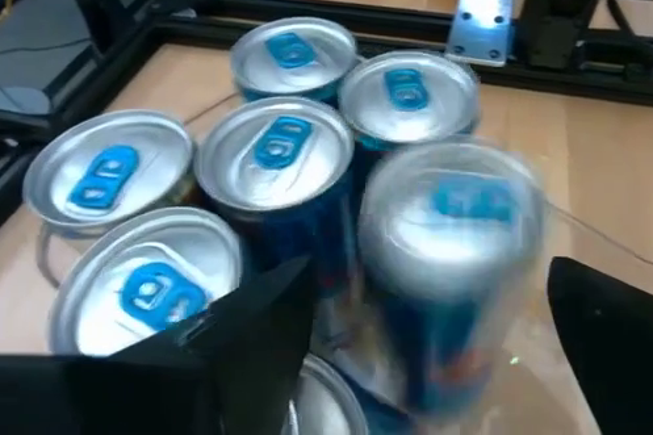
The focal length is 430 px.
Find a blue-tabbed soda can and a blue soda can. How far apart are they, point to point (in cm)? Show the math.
Blue-tabbed soda can: at (409, 92), depth: about 13.2 cm
Blue soda can: at (292, 58), depth: about 14.3 cm
Difference in the image plane: about 4.1 cm
Depth difference = 14.3 - 13.2 = 1.1 cm
Distance = sqrt(difference in the image plane^2 + depth difference^2) = sqrt(4.1^2 + 1.1^2) = 4.2 cm
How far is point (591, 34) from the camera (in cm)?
35.5
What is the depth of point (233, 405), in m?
0.064
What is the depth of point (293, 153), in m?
0.118
